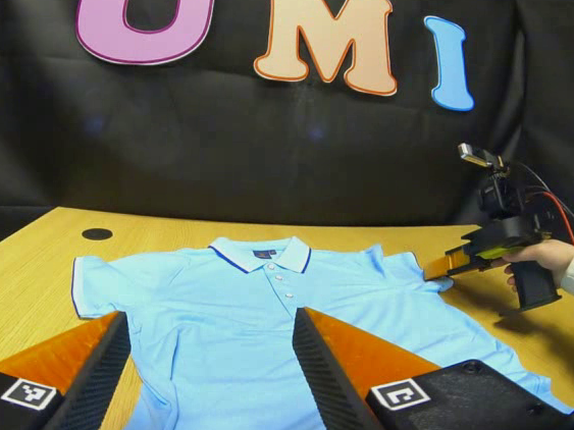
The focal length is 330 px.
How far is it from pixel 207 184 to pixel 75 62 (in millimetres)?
385

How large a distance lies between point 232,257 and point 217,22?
48.9 centimetres

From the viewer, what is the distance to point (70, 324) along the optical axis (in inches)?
10.13

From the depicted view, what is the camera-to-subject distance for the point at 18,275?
0.994ft

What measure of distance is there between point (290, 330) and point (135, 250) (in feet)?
0.93

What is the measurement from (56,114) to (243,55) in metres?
0.39

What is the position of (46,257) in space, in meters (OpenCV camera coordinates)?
(-0.331, 0.079, 0.366)

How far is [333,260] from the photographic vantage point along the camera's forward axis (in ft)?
1.69

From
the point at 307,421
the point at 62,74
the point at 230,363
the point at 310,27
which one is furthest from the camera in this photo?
the point at 310,27

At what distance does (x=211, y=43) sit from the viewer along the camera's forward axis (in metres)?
0.52

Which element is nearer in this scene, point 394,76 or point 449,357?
point 449,357

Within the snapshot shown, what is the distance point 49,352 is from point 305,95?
0.63 m

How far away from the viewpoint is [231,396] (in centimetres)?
22.3

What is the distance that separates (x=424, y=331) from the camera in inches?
12.76

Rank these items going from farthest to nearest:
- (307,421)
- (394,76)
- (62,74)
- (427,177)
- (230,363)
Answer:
1. (427,177)
2. (394,76)
3. (62,74)
4. (230,363)
5. (307,421)

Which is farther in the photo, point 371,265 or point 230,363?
point 371,265

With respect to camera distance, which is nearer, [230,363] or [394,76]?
[230,363]

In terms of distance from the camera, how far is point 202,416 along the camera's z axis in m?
0.20

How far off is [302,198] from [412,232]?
10.54 inches

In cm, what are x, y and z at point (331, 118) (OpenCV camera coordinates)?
(9.8, -21.8, 63.8)

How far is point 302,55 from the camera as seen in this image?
1.890ft

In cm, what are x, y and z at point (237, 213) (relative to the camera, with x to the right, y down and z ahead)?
(-10.1, -0.3, 66.2)

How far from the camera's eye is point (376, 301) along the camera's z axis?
1.283ft
